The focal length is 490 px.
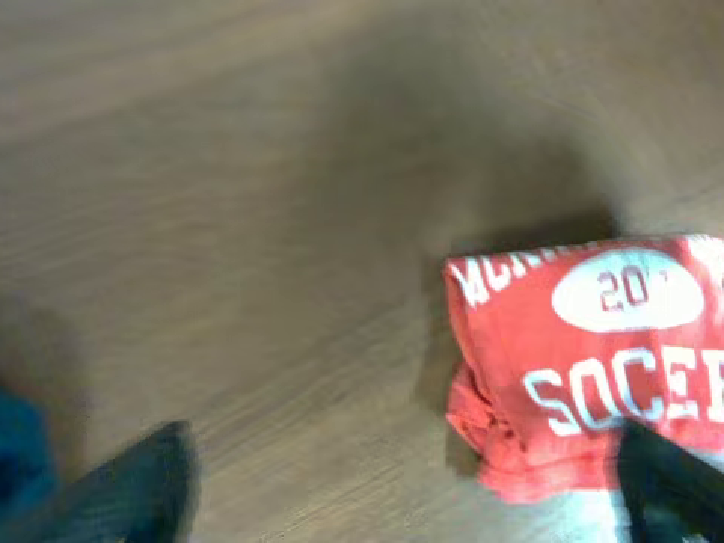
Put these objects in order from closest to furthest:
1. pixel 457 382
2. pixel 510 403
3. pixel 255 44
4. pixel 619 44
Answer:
pixel 510 403 → pixel 457 382 → pixel 255 44 → pixel 619 44

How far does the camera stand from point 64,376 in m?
0.348

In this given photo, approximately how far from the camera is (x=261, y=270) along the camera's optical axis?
37.3cm

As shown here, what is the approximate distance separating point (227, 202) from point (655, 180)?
1.211ft

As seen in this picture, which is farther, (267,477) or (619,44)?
(619,44)

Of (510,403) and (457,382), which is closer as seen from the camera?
(510,403)

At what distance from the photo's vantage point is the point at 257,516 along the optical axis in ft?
1.122

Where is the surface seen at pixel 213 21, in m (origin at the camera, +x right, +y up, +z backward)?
(-0.119, 0.202, -0.406)

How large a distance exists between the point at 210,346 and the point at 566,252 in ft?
0.900

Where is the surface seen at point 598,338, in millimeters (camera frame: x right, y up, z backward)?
(173, -49, -345)

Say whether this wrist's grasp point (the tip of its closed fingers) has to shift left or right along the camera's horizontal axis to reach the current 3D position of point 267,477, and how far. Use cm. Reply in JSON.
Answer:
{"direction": "left", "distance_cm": 7.3}

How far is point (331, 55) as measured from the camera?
1.346 ft

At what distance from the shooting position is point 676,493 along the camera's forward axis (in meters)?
0.069

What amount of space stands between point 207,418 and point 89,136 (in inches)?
8.86

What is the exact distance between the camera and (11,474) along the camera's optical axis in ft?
1.005

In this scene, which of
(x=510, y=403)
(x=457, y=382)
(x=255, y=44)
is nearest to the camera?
(x=510, y=403)

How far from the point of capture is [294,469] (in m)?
0.349

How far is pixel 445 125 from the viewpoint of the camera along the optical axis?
408 millimetres

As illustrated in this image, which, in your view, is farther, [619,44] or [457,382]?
[619,44]

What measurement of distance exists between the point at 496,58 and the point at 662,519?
425mm

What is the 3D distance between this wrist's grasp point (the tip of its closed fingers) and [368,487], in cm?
28.4

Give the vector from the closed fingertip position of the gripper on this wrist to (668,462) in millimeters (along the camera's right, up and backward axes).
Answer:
(40, 4, 23)

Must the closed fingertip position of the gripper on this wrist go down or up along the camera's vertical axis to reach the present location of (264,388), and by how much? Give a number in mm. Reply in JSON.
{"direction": "down", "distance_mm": 50}

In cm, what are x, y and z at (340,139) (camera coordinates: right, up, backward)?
(-1.7, 10.6, -39.8)

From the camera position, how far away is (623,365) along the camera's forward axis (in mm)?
342

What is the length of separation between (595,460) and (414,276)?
0.191 m

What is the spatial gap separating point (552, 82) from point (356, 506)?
0.388 m
